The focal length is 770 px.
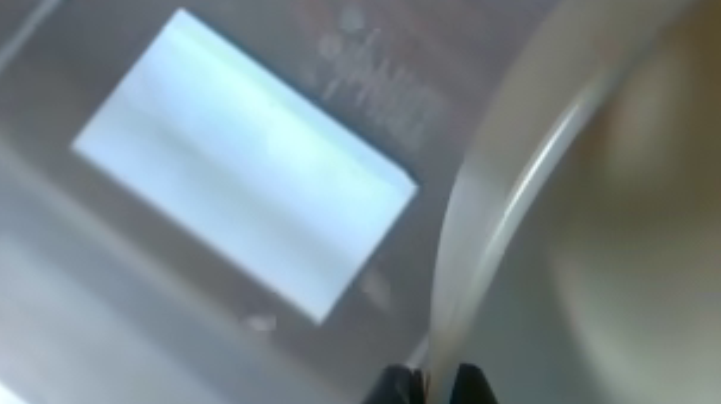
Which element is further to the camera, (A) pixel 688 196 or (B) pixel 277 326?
(B) pixel 277 326

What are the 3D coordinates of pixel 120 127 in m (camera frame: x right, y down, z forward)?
(-0.096, -0.031, 0.318)

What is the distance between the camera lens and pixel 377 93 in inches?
12.60

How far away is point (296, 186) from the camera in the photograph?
322mm

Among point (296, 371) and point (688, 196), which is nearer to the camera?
point (688, 196)

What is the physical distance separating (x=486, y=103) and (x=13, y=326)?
0.212 meters

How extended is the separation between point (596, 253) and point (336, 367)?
207 millimetres

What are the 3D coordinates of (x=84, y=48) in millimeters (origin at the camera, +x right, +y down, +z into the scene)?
(-110, -62, 315)

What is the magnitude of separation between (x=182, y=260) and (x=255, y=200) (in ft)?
0.125

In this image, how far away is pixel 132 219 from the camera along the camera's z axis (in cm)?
32.1

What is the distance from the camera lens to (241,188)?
32.2 cm

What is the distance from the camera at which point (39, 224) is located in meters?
0.319

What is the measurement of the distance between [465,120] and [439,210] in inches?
1.57

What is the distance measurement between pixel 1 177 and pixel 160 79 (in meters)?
0.073

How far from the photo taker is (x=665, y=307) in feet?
0.463

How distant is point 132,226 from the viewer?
12.64 inches

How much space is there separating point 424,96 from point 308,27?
0.184 feet

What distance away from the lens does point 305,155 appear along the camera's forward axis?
32.2 centimetres

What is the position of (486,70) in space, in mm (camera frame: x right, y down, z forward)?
(54, -56, 321)

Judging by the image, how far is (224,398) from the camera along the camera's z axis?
1.077 feet
